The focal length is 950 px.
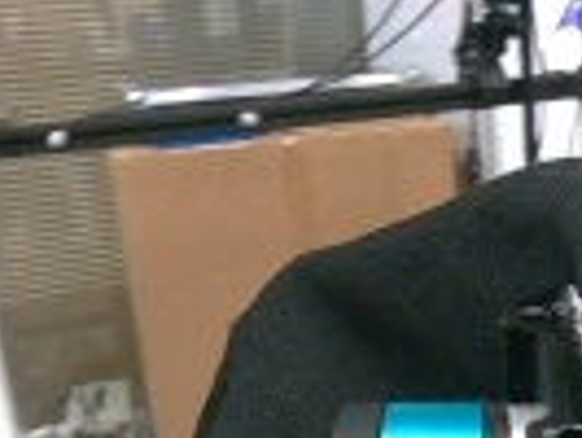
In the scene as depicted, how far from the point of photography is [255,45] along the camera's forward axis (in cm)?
251.7

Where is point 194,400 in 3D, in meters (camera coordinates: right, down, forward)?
(-0.191, 0.380, 2.029)

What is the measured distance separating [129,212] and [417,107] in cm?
72.0

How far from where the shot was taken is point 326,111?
1403 mm

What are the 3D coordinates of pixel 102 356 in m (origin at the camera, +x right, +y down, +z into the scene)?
(-0.464, 0.357, 2.546)

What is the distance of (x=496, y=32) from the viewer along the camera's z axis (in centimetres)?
138.8

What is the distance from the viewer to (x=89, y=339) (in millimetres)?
2528

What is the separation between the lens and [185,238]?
1962mm

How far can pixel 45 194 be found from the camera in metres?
2.449

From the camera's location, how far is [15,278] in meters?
2.462

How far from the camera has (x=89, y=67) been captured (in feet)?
7.914

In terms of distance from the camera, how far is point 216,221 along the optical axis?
1968 millimetres

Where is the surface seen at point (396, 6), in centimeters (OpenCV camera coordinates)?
(27.1, -52.5, 241.8)
